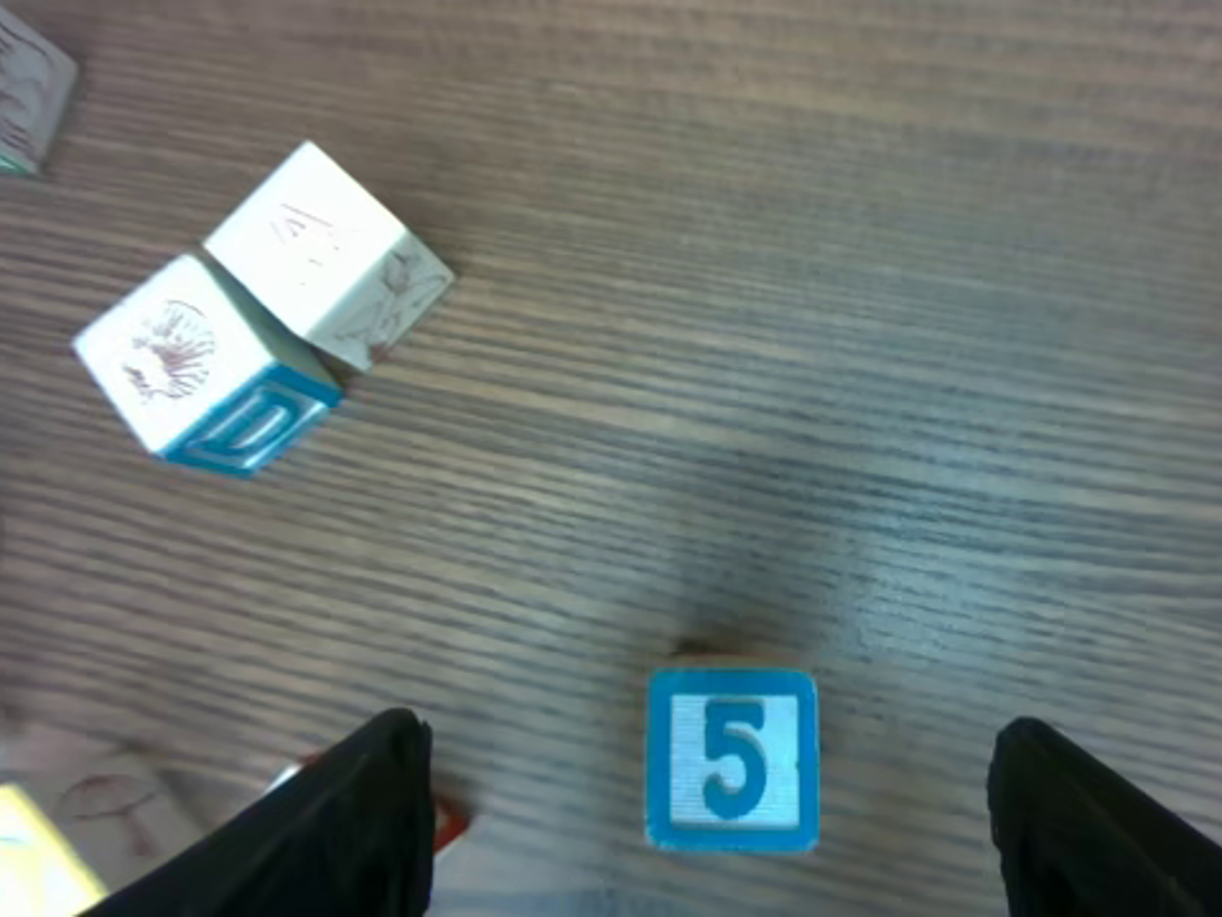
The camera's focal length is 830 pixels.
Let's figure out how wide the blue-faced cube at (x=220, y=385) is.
~1.3 in
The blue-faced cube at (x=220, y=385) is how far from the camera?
~6.3 in
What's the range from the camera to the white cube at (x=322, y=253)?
~6.5 in
